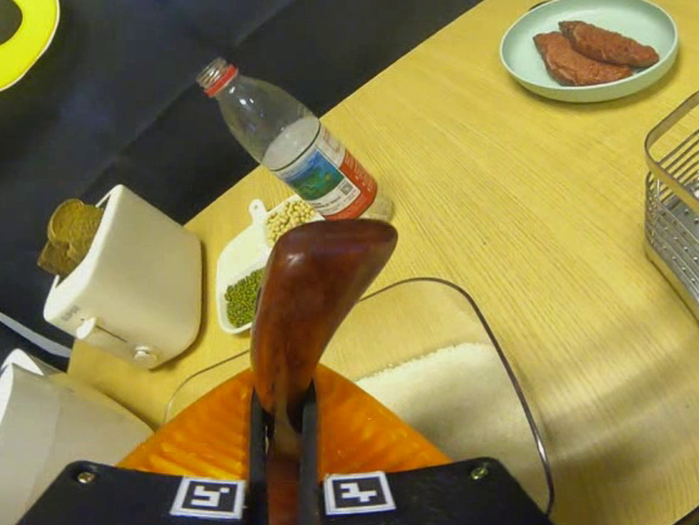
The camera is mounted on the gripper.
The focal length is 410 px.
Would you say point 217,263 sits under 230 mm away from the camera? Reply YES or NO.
NO
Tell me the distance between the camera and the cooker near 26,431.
Close to 220 mm.
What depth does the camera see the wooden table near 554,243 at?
285 mm from the camera.
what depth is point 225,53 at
594 mm.
